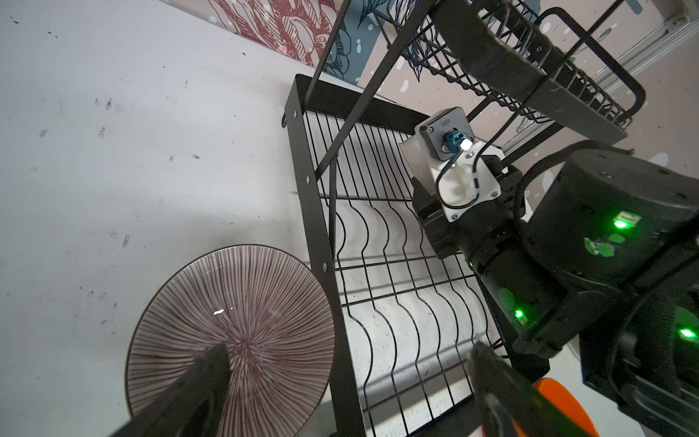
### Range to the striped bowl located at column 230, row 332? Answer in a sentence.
In this image, the depth of the striped bowl located at column 230, row 332 is roughly 0.185 metres.

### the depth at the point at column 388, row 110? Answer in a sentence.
The camera is separated from the point at column 388, row 110 by 0.432 metres.

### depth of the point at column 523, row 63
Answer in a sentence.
The camera sees the point at column 523, row 63 at a depth of 0.123 metres.

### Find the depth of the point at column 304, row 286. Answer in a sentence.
The photo places the point at column 304, row 286 at a depth of 0.186 metres.

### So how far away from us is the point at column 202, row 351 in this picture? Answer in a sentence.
The photo places the point at column 202, row 351 at a depth of 0.171 metres.

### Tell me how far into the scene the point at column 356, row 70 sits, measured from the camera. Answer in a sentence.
Relative to the camera, the point at column 356, row 70 sits at a depth of 0.542 metres.

